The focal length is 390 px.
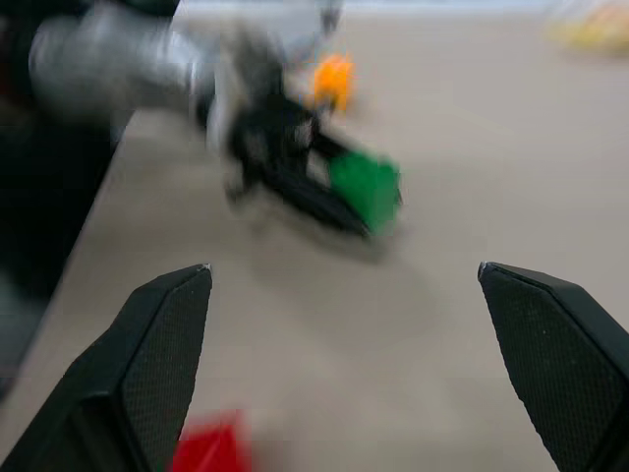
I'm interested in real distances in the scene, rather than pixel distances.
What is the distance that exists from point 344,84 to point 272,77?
140 mm

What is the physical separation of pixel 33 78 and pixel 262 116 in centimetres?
19.4

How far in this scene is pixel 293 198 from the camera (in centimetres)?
24.2

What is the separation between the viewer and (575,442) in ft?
0.221

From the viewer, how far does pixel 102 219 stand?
0.275 meters

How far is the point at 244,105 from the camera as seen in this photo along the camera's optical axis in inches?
9.76

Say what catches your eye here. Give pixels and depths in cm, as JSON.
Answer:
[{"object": "orange-yellow cube", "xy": [332, 81], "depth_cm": 37.4}, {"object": "green cube", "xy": [365, 190], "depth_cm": 22.2}, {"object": "red cube", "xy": [210, 448], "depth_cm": 13.3}]

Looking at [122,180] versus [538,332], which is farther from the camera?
[122,180]

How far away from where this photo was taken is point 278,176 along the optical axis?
237 mm

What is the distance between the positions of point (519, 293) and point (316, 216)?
0.164 metres

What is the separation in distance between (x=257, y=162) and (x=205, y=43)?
0.098 metres

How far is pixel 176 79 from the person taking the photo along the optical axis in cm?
26.0

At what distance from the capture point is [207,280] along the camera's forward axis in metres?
0.094

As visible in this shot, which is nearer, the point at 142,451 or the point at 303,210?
the point at 142,451

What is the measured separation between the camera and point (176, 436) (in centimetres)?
7.4

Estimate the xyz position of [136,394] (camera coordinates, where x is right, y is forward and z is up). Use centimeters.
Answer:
(-2.7, 6.0, -2.5)

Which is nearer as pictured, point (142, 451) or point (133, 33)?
point (142, 451)

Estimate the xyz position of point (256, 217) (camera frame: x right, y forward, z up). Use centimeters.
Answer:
(-3.7, 27.1, 1.3)
